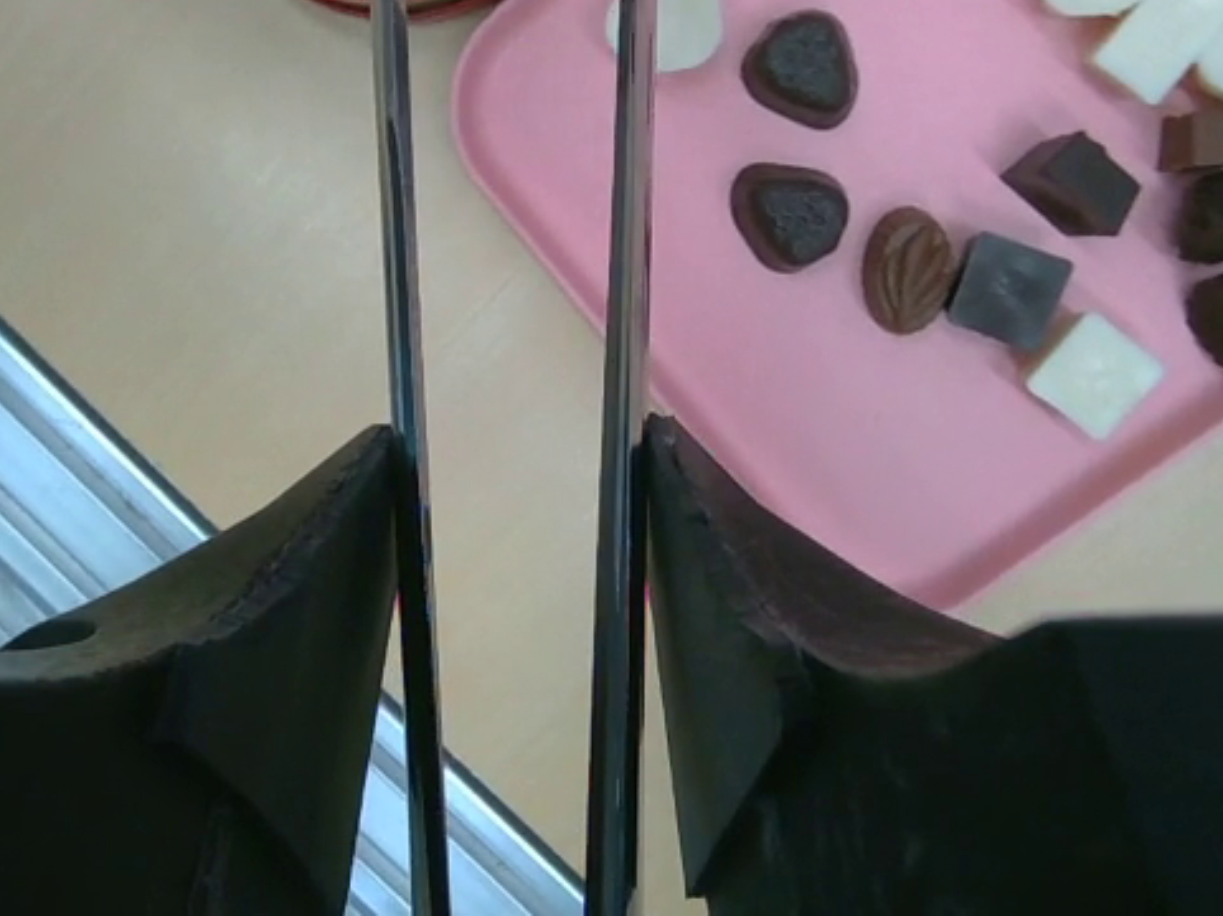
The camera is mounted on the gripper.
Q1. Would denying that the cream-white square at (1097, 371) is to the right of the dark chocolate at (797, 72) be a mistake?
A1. yes

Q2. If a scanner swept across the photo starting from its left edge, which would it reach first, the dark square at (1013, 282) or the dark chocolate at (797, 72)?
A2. the dark chocolate

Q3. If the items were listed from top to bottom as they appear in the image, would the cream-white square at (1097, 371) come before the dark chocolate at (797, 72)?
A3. no

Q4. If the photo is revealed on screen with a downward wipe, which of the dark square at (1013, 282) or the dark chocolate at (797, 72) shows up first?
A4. the dark chocolate

